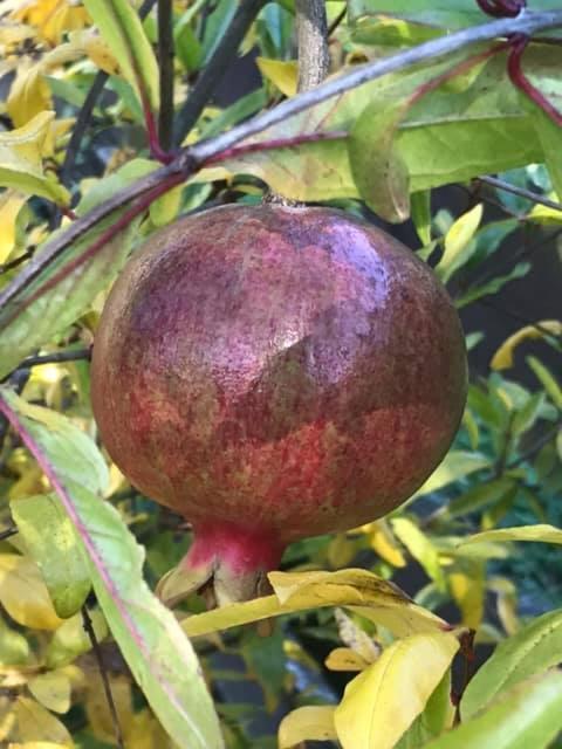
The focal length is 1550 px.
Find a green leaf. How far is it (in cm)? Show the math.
Position in the image: (419, 136)
Edges: (205, 171), (556, 73)
Size in pixels = √((556 - 205)² + (171 - 73)²) = 364 px
True size ≈ 7.4 cm
Distance from the camera = focal length · true size / size in pixels = 1550 · 7.4 / 364 = 31.5 cm
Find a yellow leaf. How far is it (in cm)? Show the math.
Position in the image: (322, 595)
Edges: (182, 623), (439, 618)
Size in pixels = √((439 - 182)² + (623 - 618)²) = 257 px
True size ≈ 5.5 cm
Distance from the camera = focal length · true size / size in pixels = 1550 · 5.5 / 257 = 33.2 cm
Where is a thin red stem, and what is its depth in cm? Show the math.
Position in the image: (274, 145)
Edges: (201, 164), (345, 132)
Size in pixels = √((345 - 201)² + (164 - 132)²) = 148 px
True size ≈ 2.9 cm
Distance from the camera = focal length · true size / size in pixels = 1550 · 2.9 / 148 = 30.4 cm
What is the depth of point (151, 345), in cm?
34.1
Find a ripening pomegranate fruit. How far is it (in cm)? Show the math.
Position in the image: (275, 382)
Edges: (159, 501), (405, 248)
Size in pixels = √((405 - 159)² + (501 - 248)²) = 353 px
True size ≈ 7.7 cm
Distance from the camera = focal length · true size / size in pixels = 1550 · 7.7 / 353 = 33.8 cm
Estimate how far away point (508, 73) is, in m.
0.308
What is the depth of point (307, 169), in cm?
31.0
